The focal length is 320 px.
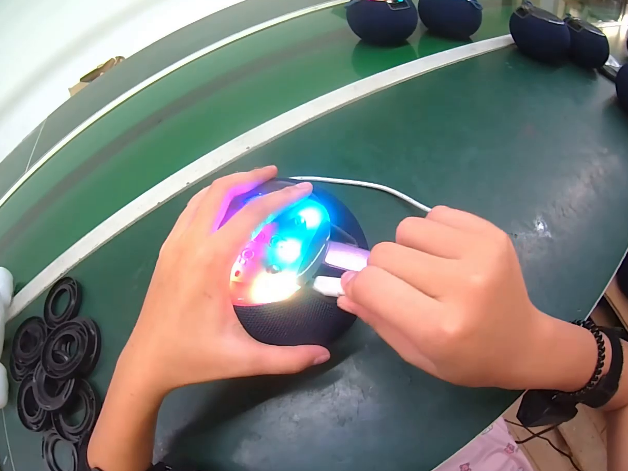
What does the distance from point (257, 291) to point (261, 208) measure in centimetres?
4.8

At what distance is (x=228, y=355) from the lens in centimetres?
15.9

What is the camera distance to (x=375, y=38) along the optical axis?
543mm

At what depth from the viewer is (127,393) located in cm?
14.3

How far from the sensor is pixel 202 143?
50.1 centimetres

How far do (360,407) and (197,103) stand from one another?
532 millimetres

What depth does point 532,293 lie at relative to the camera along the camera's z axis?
0.243 meters

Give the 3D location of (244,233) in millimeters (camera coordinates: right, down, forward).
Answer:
(-38, -1, 174)

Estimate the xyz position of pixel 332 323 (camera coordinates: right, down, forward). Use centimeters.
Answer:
(1.1, 5.3, 19.0)

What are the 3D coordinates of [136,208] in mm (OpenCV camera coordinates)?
(-238, -37, 380)

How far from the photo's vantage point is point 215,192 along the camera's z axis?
0.633 ft

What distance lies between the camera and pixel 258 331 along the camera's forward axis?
0.574ft

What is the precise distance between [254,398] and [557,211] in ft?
1.189

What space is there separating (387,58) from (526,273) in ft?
1.662

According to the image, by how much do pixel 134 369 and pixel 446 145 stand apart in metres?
0.376

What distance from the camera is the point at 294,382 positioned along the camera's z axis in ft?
0.788

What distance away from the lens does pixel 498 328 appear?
118 mm
